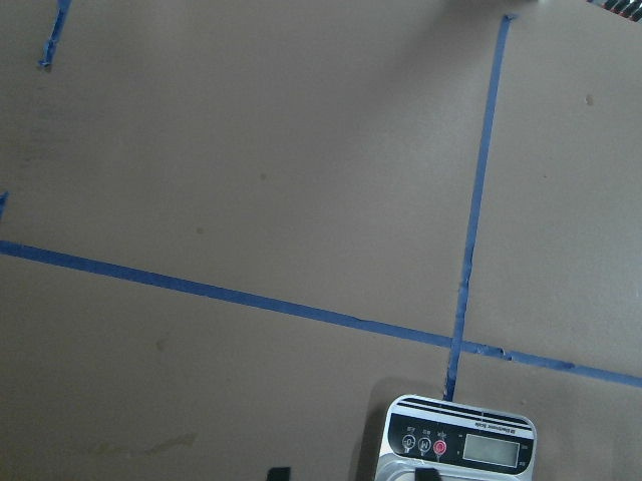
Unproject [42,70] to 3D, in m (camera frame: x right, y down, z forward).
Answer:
(-0.225, -0.140, 0.376)

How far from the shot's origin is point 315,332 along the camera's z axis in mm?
407

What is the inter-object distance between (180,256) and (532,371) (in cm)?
34.9

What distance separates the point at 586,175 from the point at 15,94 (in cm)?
54.1

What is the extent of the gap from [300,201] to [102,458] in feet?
0.846

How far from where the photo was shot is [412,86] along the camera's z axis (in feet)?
1.495

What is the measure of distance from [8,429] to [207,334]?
157 mm

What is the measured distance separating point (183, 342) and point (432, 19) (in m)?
0.390

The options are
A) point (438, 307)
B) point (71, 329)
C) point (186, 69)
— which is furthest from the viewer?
point (438, 307)

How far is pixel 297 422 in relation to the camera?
1.296 ft

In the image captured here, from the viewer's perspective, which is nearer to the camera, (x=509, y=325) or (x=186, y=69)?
(x=186, y=69)

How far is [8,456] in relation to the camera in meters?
0.341

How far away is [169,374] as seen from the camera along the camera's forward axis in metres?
0.374

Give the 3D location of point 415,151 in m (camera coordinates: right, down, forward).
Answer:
(0.091, -0.088, 0.449)

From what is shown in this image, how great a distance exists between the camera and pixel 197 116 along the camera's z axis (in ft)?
1.317

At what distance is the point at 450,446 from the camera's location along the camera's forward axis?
1.331 feet

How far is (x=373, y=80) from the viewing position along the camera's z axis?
446 millimetres

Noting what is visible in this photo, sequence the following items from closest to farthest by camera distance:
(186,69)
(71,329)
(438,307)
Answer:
(71,329), (186,69), (438,307)

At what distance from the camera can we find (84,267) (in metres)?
0.367

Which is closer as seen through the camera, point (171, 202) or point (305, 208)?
point (171, 202)

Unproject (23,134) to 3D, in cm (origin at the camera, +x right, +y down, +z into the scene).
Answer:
(-23.5, -8.6, 36.7)

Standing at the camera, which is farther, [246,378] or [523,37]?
[523,37]

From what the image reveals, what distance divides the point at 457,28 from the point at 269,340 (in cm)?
36.1
